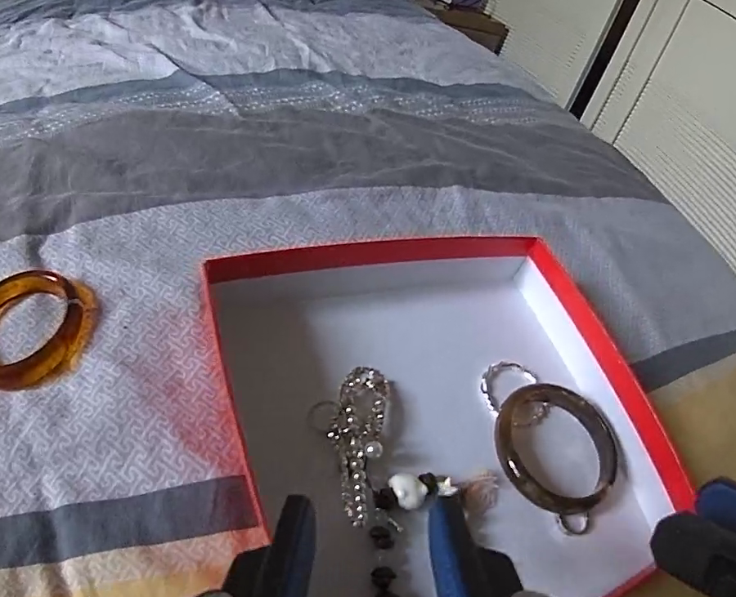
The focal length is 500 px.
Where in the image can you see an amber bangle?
[24, 331]

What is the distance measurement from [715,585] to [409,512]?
0.138 metres

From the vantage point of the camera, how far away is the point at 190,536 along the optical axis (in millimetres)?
175

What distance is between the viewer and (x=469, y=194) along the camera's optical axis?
1.261 ft

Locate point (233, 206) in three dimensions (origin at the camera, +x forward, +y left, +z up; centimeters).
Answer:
(31.3, 8.6, 6.1)

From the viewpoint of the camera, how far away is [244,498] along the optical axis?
0.631 ft

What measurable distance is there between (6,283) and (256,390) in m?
0.163

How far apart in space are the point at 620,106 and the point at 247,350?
4.598ft

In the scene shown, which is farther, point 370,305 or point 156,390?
point 370,305

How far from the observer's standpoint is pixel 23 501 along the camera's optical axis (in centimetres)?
16.4

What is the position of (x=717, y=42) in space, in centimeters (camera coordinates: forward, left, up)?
(90.7, -84.9, 68.6)

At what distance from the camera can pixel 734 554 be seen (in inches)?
3.49

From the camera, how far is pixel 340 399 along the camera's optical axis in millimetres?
236

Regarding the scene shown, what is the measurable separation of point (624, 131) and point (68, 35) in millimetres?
1332

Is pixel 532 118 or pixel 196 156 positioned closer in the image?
pixel 196 156

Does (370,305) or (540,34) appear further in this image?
(540,34)

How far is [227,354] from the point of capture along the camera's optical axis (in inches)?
9.37

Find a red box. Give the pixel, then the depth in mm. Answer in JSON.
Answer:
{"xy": [617, 376], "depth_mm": 254}

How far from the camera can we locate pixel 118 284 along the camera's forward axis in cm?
25.5
